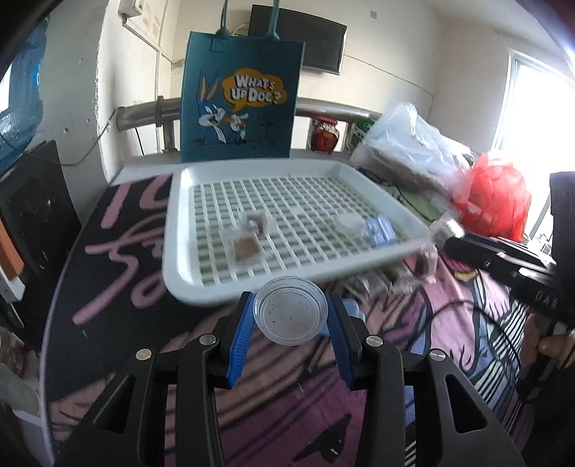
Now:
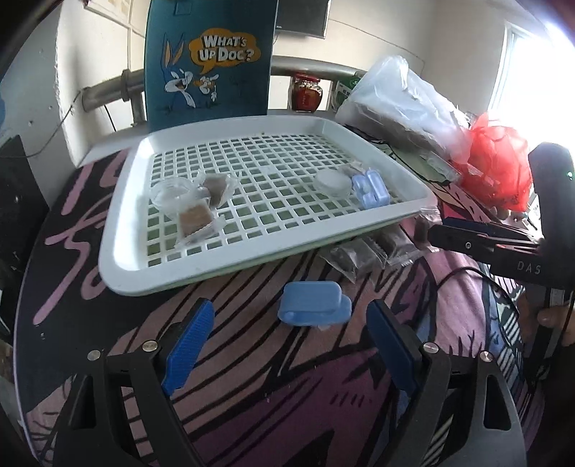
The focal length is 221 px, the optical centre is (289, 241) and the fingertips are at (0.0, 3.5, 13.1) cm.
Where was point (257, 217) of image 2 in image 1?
[291, 251]
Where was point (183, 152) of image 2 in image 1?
[220, 187]
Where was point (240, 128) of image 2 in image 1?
[269, 168]
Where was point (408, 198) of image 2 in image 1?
[411, 237]
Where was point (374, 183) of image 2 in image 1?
[383, 225]
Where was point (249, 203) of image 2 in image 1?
[284, 238]
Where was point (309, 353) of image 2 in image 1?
[332, 354]
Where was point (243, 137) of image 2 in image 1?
[272, 177]
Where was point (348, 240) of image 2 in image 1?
[361, 271]
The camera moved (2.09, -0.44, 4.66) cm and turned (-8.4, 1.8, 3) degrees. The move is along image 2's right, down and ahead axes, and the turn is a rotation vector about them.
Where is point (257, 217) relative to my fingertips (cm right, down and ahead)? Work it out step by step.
In image 1: (291, 251)
Lens distortion: small
Corrected for the turn = (291, 251) rotated by (8.4, -1.8, -3) degrees = (284, 219)
Shift in x = 284 - 257 = 27 px
Pixels from centre = 284 - 289 = -5 px
Depth = (focal length * move right - pixels from centre * move ahead) / shift = (221 * 2.09 - (-5) * 4.66) / 27 = (461.89 - (-23.3)) / 27 = 485.19 / 27 = 18.0 cm
Right of the camera = (x - centre x) * depth / focal length = (257 - 289) * 18.0 / 221 = -2.6 cm
Down from the camera = (y - centre y) * depth / focal length = (217 - 241) * 18.0 / 221 = -2.0 cm
From the fingertips = (right, down, depth) - fingertips = (-2.6, -2.0, 18.0) - (0.0, 3.5, 13.1) = (-2.6, -5.5, 4.9) cm
Is that point where the fingertips would close? no
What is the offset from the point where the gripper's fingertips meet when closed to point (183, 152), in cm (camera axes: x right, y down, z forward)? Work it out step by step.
In image 1: (220, 187)
Lens distortion: too large to triangulate
Estimated depth: about 25.2 cm
Right of the camera: about -14.0 cm
Down from the camera: about -11.7 cm
From the fingertips = (right, down, depth) - fingertips = (-14.0, -11.7, 25.2) - (0.0, 3.5, 13.1) = (-14.0, -15.2, 12.1) cm
Is that point where the fingertips would close? no
